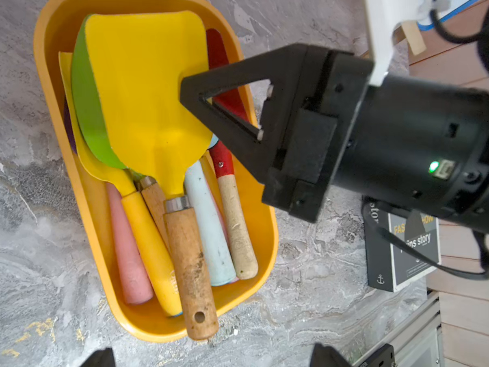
To bring the fingertips to the shovel, the gripper must move 2.7 cm to the left, 3.8 cm up and 9.4 cm forward.
You point straight at the green blade after moving 7.5 cm to the left and 6.1 cm up.
Moving straight along its axis, the tool tip reaches the level of the storage box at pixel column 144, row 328 after 7.9 cm.
The along-axis distance from the fingertips to the green blade works out to 10.7 cm.
For the fingertips to be even with the pink handle at pixel column 128, row 257, the arm must advance 11.7 cm.
The distance separating the yellow handle at pixel column 151, row 244 from the fingertips is 13.1 cm.
With respect to the gripper tips, the lateral displacement of the storage box is 5.0 cm to the left.
